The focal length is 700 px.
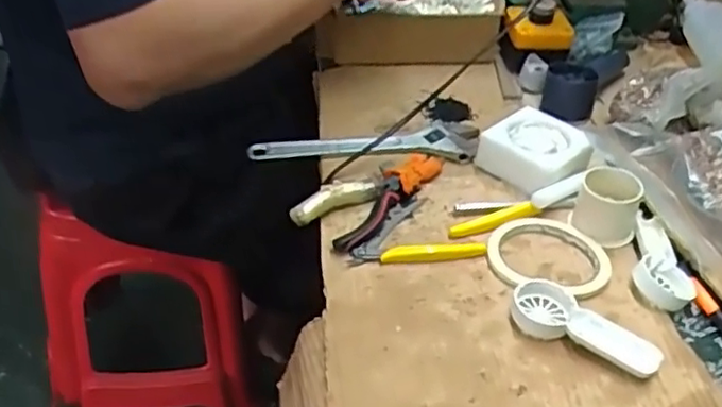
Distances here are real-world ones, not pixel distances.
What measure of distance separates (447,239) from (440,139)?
0.434 ft

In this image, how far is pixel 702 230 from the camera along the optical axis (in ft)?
1.962

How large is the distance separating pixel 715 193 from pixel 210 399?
0.865 m

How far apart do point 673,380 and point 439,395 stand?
0.171m

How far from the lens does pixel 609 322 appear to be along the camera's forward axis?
1.752 feet

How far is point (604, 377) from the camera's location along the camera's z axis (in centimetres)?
49.9

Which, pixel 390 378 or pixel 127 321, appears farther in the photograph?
pixel 127 321

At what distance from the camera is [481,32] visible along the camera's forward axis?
33.15 inches

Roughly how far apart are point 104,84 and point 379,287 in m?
0.299

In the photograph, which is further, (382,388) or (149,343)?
(149,343)

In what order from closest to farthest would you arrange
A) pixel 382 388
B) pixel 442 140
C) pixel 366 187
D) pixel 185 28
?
pixel 382 388 → pixel 185 28 → pixel 366 187 → pixel 442 140

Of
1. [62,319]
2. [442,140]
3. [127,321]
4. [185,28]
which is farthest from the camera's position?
[127,321]

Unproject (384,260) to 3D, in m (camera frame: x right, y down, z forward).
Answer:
(0.020, 0.048, 0.588)

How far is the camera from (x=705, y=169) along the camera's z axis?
62.0cm

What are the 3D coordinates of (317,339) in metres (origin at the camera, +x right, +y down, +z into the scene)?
(-0.033, 0.103, 0.528)

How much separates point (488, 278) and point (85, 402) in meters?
0.801

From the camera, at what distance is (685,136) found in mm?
655

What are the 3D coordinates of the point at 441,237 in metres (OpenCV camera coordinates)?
(0.071, 0.030, 0.619)

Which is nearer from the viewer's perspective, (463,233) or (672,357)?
(672,357)

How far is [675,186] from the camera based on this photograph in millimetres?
622

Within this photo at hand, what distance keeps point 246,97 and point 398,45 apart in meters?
0.199

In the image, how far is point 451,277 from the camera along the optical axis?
582mm

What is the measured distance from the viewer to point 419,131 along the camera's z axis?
0.716 m
